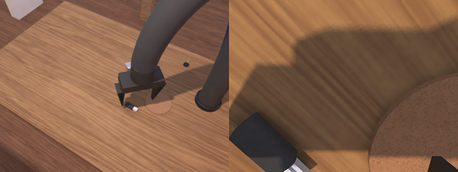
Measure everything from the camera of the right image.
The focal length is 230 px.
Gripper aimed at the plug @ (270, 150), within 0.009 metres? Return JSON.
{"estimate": false}
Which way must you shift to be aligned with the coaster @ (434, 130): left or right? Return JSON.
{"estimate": "right"}
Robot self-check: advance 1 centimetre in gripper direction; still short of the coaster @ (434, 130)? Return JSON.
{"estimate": true}
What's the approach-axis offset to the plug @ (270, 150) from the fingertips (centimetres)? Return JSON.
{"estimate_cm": 1.1}
